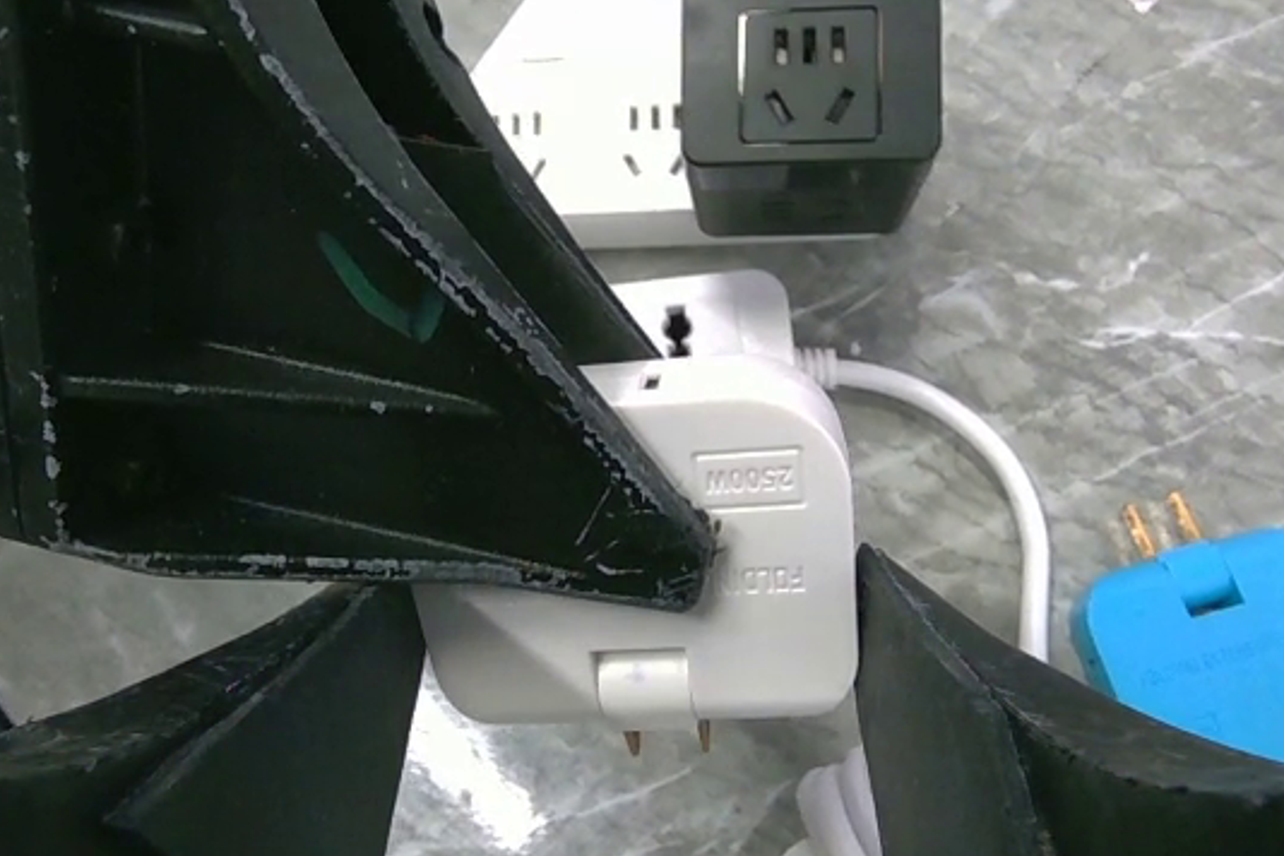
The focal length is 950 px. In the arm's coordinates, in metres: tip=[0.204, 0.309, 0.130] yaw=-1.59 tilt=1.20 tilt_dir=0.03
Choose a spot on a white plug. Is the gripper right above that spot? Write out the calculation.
White plug: at (744, 431)
Going straight down, the gripper lands at: (635, 573)
Gap right in the picture ≈ 0.019 m
Gap up in the picture ≈ 0.011 m
Picture right, in the arm's axes = (cos(yaw), sin(yaw)) = (cos(-1.59), sin(-1.59)) = (-0.019, -1.000)
Picture up, in the arm's axes = (-sin(yaw), cos(yaw)) = (1.000, -0.019)
Move = gap right × picture right + gap up × picture up = 0.019 × (-0.019, -1.000) + 0.011 × (1.000, -0.019) = (0.011, -0.019) m
New position = tip + move = (0.204, 0.309) + (0.011, -0.019) = (0.215, 0.290) m
Distance to move = √(0.011² + (-0.019)²) = 0.022 m
Lined up (within 0.02 m)? 0.022 ≥ 0.02, so no
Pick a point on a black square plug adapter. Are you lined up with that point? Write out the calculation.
Black square plug adapter: at (809, 10)
Going straight down, the gripper lands at: (635, 573)
Gap right in the picture ≈ 0.032 m
Gap up in the picture ≈ 0.134 m
Picture right, in the arm's axes = (cos(yaw), sin(yaw)) = (cos(-1.59), sin(-1.59)) = (-0.019, -1.000)
Picture up, in the arm's axes = (-sin(yaw), cos(yaw)) = (1.000, -0.019)
Move = gap right × picture right + gap up × picture up = 0.032 × (-0.019, -1.000) + 0.134 × (1.000, -0.019) = (0.133, -0.035) m
New position = tip + move = (0.204, 0.309) + (0.133, -0.035) = (0.337, 0.274) m
Distance to move = √(0.133² + (-0.035)²) = 0.138 m
Lined up (within 0.02 m)? 0.138 ≥ 0.02, so no
